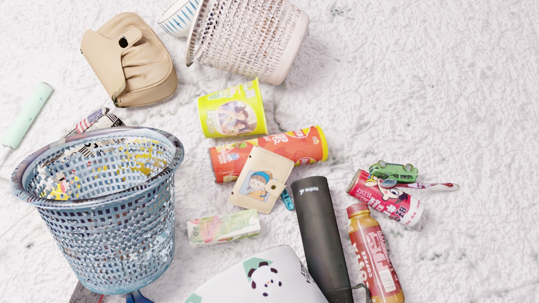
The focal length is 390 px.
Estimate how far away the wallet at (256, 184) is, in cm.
68.9
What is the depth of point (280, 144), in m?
0.686
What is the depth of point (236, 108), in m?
0.683
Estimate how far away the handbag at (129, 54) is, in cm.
77.3
